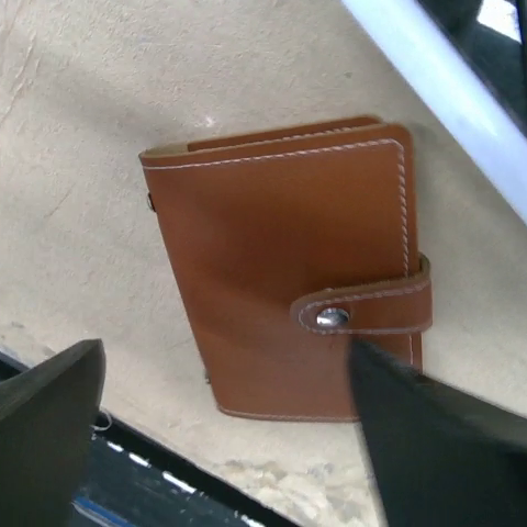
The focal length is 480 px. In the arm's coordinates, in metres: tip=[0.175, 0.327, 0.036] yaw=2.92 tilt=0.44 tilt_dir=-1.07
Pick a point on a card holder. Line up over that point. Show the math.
Card holder: at (283, 203)
Spot straight below the gripper: (237, 327)
Offset right in the image ≈ 0.014 m
Offset up in the image ≈ 0.046 m
Image right, in the arm's axes = (cos(yaw), sin(yaw)) = (cos(2.92), sin(2.92)) = (-0.976, 0.220)
Image up, in the arm's axes = (-sin(yaw), cos(yaw)) = (-0.220, -0.976)
Move = offset right × image right + offset up × image up = 0.014 × (-0.976, 0.220) + 0.046 × (-0.220, -0.976) = (-0.024, -0.042) m
Goal = tip + move = (0.175, 0.327) + (-0.024, -0.042) = (0.151, 0.285) m
Length of the move = √((-0.024)² + (-0.042)²) = 0.048 m
Lined up already (within 0.02 m)? 0.048 ≥ 0.02, so no
